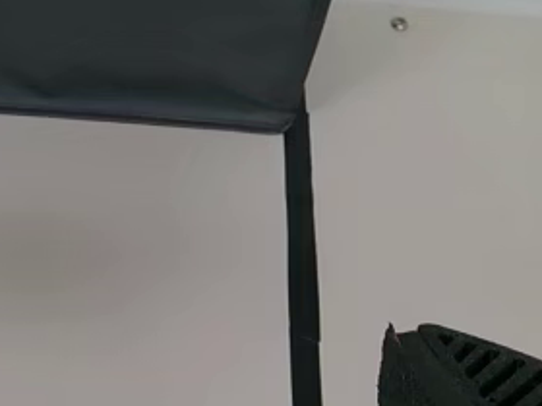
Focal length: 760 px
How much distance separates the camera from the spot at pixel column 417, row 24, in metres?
0.632 metres.

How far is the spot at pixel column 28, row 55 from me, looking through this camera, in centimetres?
49.1 centimetres.

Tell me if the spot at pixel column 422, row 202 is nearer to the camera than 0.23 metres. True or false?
False.

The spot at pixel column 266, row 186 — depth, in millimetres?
524 millimetres.

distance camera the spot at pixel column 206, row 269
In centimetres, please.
48.2 centimetres.

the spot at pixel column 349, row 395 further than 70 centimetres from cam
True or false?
False.

